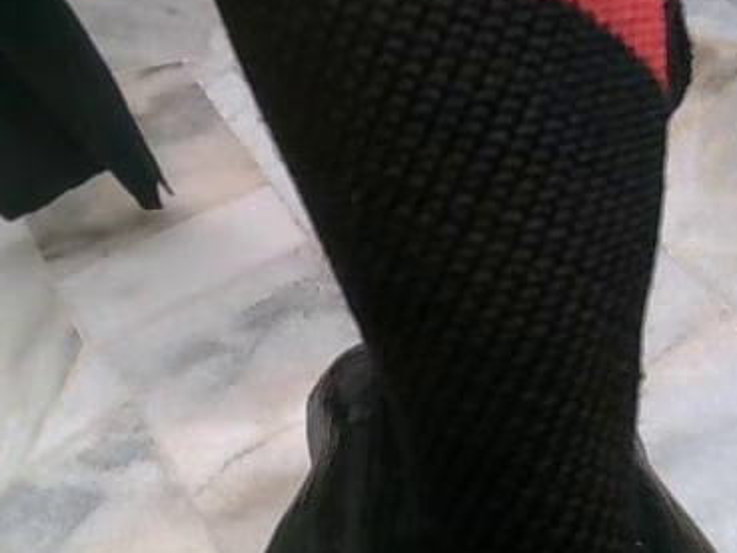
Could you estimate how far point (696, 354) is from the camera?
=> 33.3 inches
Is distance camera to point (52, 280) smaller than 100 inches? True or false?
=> True
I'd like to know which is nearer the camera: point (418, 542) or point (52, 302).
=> Point (418, 542)
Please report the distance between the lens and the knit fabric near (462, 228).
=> 2.1 inches
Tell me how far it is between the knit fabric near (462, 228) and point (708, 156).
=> 39.6 inches
